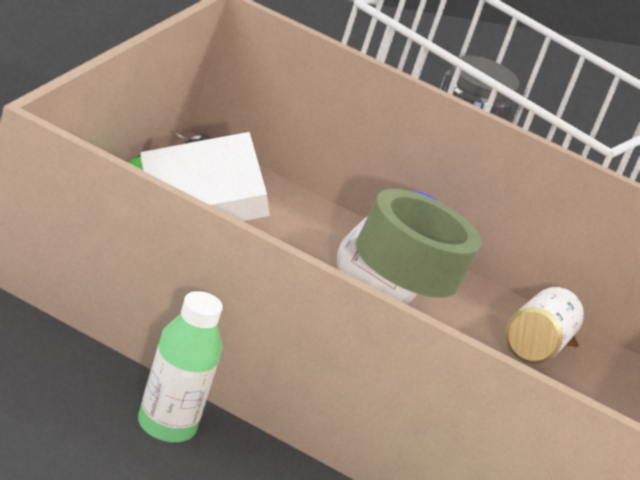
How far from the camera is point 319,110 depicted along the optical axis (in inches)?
65.10

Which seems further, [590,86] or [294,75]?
[590,86]

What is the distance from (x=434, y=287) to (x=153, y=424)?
0.284m

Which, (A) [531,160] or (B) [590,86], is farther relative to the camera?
(B) [590,86]

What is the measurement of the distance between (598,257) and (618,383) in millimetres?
127

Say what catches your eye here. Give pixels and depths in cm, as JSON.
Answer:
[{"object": "can", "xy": [544, 325], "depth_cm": 144.3}, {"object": "bottle", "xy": [183, 370], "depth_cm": 125.6}]

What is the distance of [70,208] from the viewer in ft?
4.382

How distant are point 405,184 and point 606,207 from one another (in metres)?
0.211

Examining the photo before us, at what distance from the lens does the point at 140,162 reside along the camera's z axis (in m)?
1.527

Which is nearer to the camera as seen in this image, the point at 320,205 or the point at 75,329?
the point at 75,329

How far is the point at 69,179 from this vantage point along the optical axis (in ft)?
4.345

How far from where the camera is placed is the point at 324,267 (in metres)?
1.256

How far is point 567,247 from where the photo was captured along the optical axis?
62.80 inches

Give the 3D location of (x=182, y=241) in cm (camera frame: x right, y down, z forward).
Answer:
(-11.2, 0.1, 130.0)

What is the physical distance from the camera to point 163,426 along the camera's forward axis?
4.219ft

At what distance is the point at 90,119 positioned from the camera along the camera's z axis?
1.472 meters

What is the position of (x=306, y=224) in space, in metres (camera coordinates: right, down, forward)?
(-0.014, -0.016, 1.636)

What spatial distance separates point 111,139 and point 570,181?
0.451 m
